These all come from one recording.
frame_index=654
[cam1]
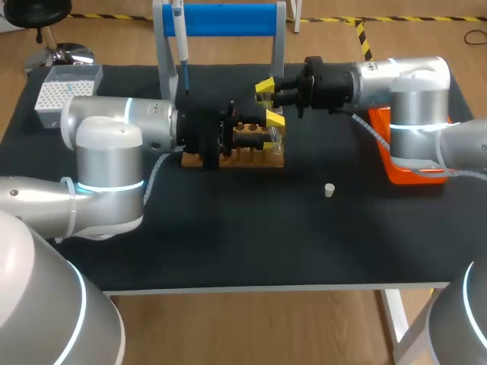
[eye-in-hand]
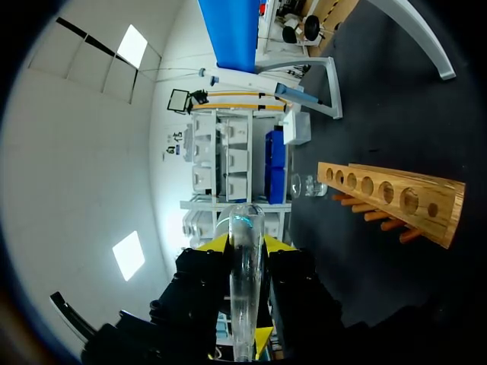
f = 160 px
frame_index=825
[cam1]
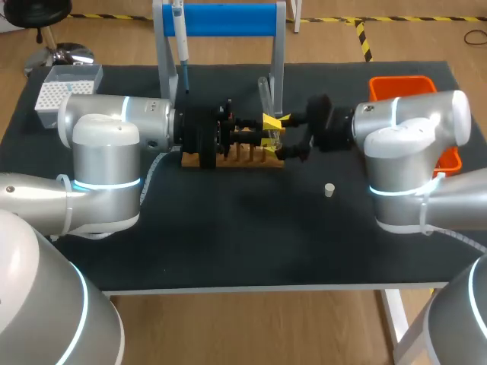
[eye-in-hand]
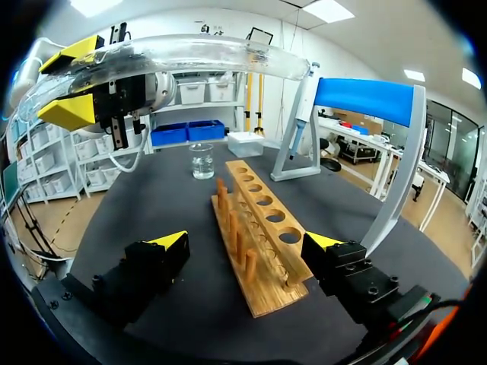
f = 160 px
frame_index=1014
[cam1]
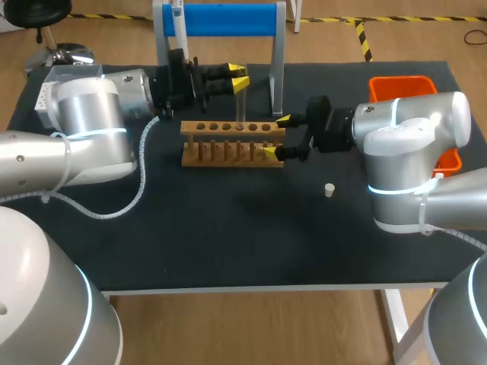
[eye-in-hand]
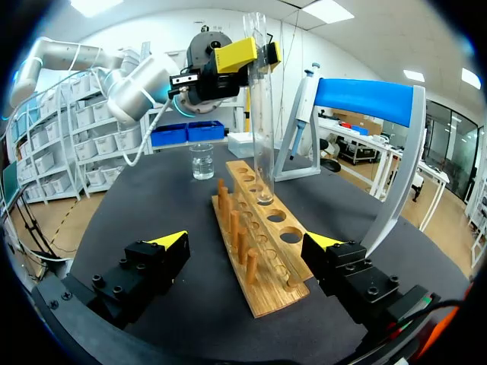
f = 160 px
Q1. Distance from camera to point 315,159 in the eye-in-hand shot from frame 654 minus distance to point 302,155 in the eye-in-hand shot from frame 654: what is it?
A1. -12.2 cm.

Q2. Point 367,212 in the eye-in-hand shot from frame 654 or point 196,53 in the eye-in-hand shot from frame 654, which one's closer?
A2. Point 367,212 in the eye-in-hand shot from frame 654 is closer to the camera.

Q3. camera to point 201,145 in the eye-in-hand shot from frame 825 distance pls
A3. The depth is 41.6 cm.

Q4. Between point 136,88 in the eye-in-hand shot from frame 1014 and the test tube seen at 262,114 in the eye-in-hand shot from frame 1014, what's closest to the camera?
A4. the test tube seen at 262,114 in the eye-in-hand shot from frame 1014

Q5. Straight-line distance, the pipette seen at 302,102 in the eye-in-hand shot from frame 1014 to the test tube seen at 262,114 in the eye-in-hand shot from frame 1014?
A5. Estimated: 21.1 cm.

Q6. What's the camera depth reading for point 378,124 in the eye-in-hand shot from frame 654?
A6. 18.7 cm, roughly.

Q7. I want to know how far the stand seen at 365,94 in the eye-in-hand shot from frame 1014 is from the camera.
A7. Roughly 18.6 cm.

